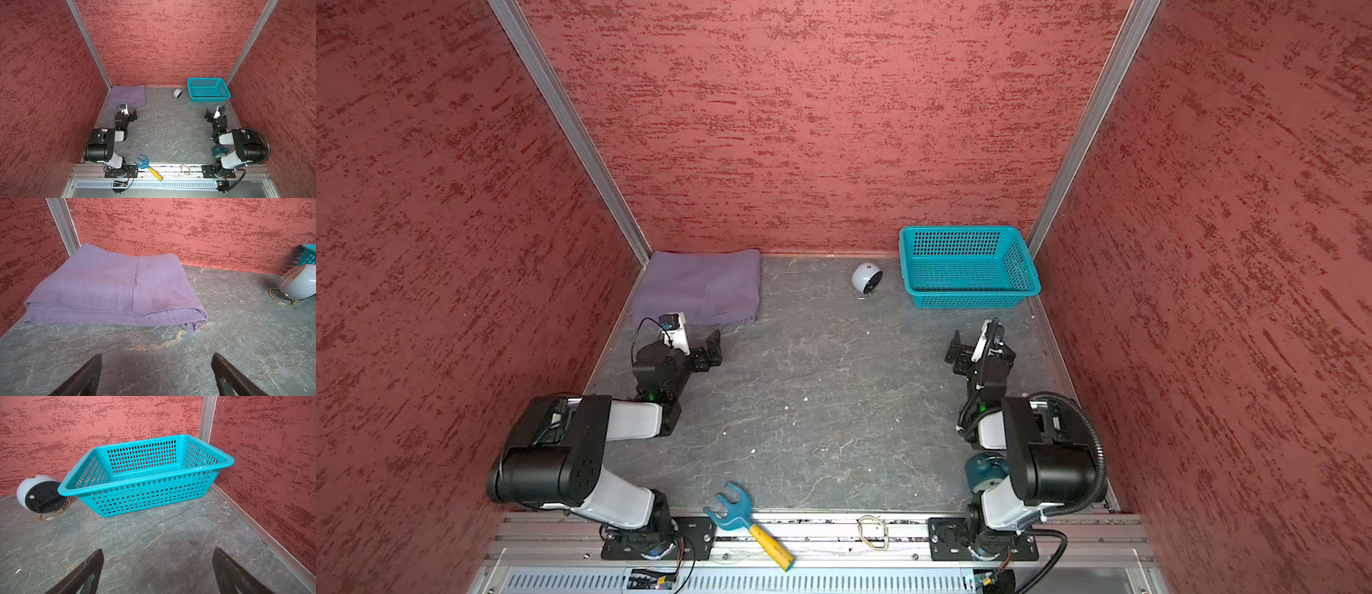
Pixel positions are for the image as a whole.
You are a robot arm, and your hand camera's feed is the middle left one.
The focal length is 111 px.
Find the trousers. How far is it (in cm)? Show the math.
Position in the image: (111, 287)
Opposite edges: (39, 283), (193, 289)
Size in pixels = sqrt((193 - 39)**2 + (289 - 283)**2) = 154 px
True size ~ 32.8 cm
Distance from the camera = focal length * true size / size in pixels = 111 * 32.8 / 154 = 23.6 cm
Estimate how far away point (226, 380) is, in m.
0.076
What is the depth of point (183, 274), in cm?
30.4
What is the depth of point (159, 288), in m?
0.269
